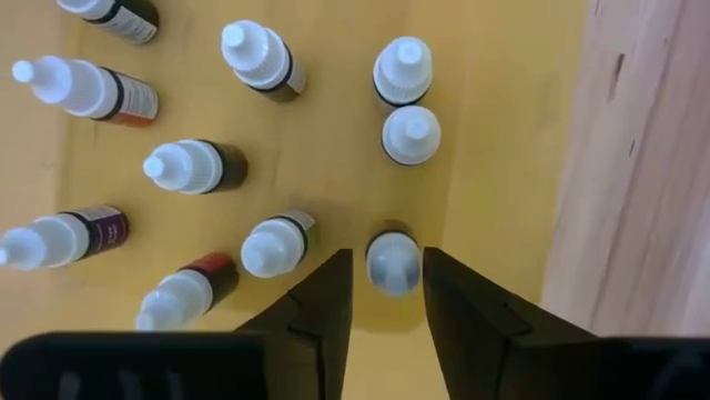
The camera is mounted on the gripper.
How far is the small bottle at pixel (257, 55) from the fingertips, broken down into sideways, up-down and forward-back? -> Left: 1.6 inches, then up: 2.4 inches, then forward: 0.7 inches
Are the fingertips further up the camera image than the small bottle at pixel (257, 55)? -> No
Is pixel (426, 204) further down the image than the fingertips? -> No
